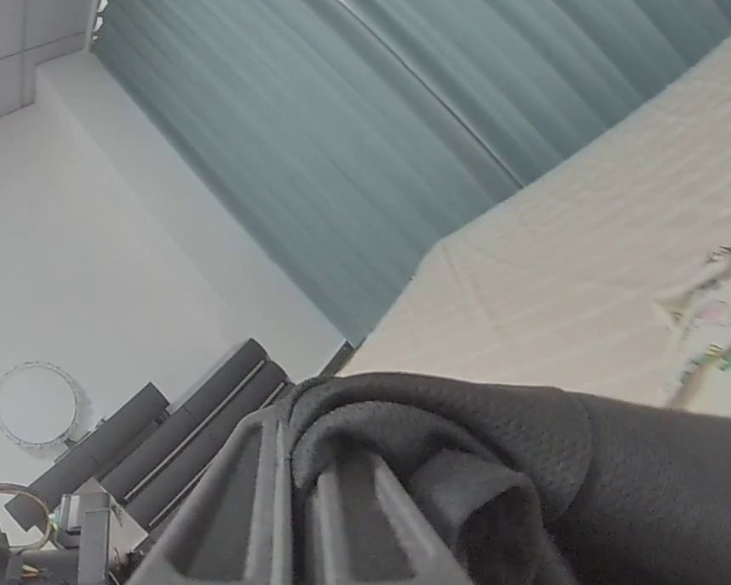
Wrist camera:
Prompt: Could you work out the distance between the spot at pixel [8, 52] and the spot at pixel [529, 123] (feet)? Roughly is fine. Digits only.
Response: 10

Prompt: Distance, the spot at pixel [461, 10] to the spot at pixel [578, 117] (feet)? Roughly is fine. Digits only.
Response: 2

Prompt: What's the range from the camera to the spot at pixel [83, 447] (feet)? Roughly is fine. Digits only.
Response: 6

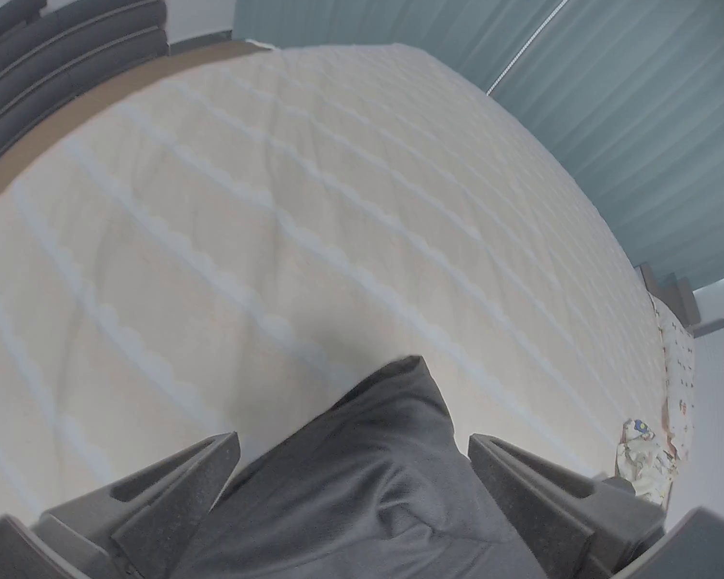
Prompt: Distance, the spot at pixel [331, 354] to the spot at pixel [255, 101] (feet)? Roughly is fine. Digits only.
Response: 1

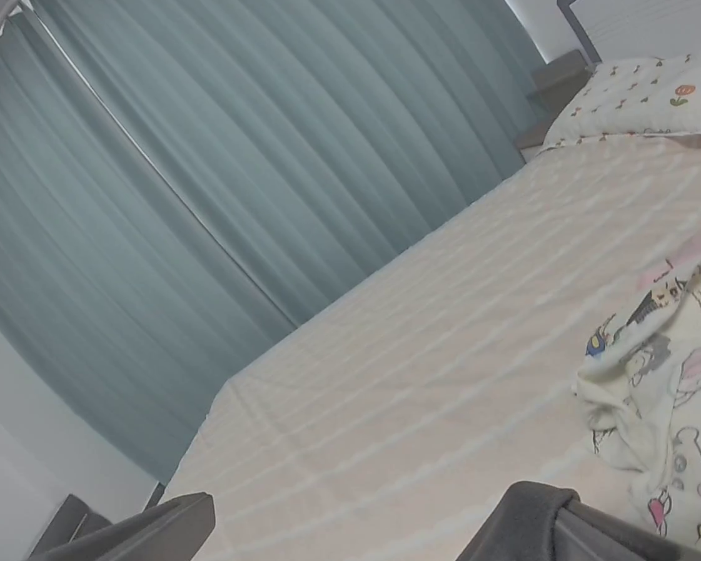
Prompt: Distance, the spot at pixel [523, 101] to the spot at pixel [408, 136] (feet)? Roughly is fine. Digits only.
Response: 2

